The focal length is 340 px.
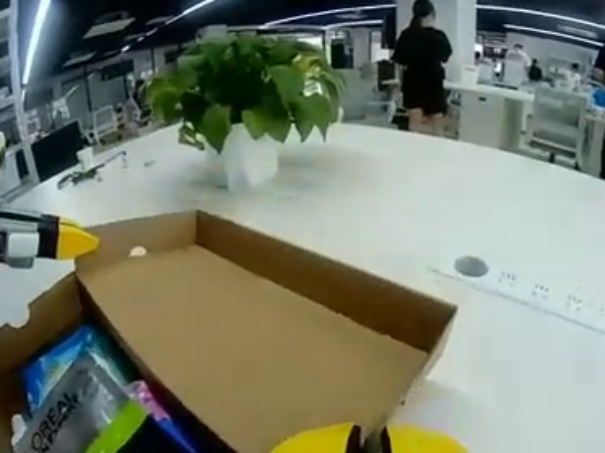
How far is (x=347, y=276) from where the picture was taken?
0.795 ft

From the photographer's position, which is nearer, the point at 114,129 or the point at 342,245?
the point at 342,245

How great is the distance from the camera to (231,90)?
20.64 inches

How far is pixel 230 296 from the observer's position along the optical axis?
0.265 meters

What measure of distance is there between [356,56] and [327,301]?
6316 mm

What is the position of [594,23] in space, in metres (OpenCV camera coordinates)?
(4.608, -3.846, 3.476)

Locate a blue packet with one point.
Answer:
(64, 362)

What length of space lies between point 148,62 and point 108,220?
6.677 metres

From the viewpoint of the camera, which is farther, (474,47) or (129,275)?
(474,47)

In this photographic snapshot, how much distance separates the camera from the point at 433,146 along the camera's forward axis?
2.702ft

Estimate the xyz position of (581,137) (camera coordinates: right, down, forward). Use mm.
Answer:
(2123, -816, 1984)

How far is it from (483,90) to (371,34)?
3638mm

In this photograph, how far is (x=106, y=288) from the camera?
0.258 m

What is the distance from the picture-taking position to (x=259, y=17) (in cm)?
581.0

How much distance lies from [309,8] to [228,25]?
1.596 meters

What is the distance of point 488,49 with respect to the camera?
500.8 cm

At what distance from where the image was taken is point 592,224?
41.6 cm

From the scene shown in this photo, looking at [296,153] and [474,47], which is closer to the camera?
[296,153]
